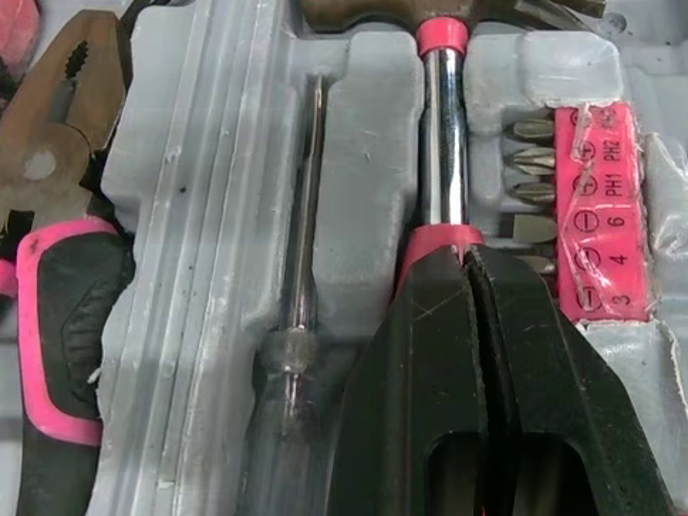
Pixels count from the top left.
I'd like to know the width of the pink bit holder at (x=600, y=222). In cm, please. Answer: 1.6cm
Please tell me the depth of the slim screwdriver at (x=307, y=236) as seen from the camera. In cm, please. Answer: 11.0cm
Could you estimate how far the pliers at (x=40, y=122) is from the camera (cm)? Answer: 11.9cm
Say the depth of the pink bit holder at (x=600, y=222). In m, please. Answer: 0.105m
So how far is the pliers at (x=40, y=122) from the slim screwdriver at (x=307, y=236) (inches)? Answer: 2.5in
